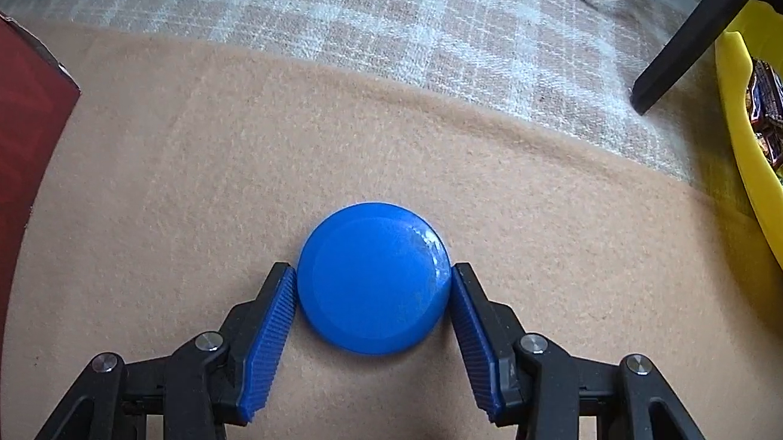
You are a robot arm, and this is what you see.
Q1. Quick check: width of the blue disc in cm?
A1. Best guess: 4.7 centimetres.

Q2. what is distance of the blue disc to the camera
[cm]
A2. The depth is 11.0 centimetres.

